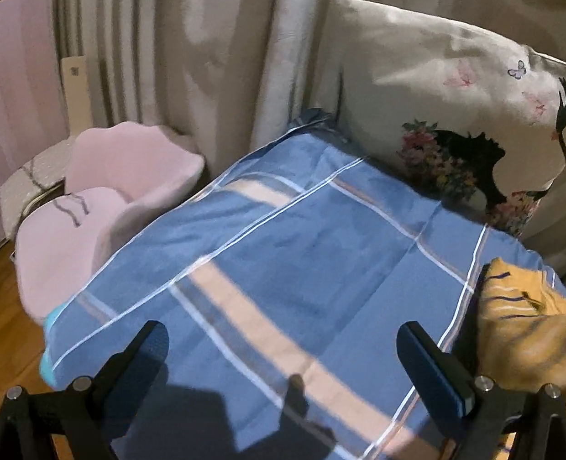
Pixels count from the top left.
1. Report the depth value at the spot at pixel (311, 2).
30.0 centimetres
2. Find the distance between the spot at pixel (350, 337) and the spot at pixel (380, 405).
6.8 centimetres
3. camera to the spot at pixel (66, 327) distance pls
19.4 centimetres
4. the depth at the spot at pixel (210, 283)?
25.0 centimetres
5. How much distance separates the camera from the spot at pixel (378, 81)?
31.3 centimetres
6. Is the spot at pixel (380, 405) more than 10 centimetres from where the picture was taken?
yes
